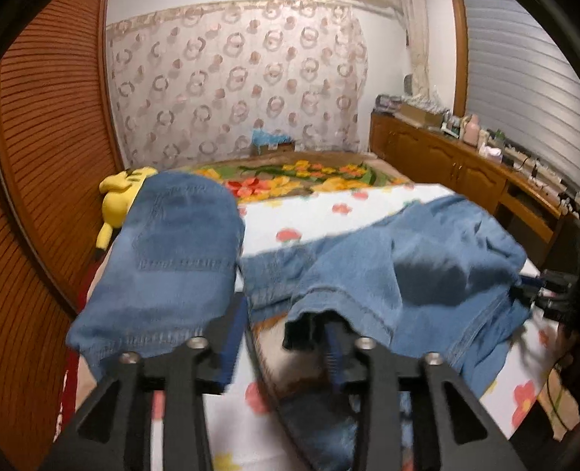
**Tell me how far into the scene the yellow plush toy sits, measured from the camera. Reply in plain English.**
In this image, the depth of the yellow plush toy is roughly 0.70 m.

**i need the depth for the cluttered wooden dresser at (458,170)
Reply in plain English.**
In camera coordinates, the cluttered wooden dresser at (458,170) has a depth of 1.21 m.

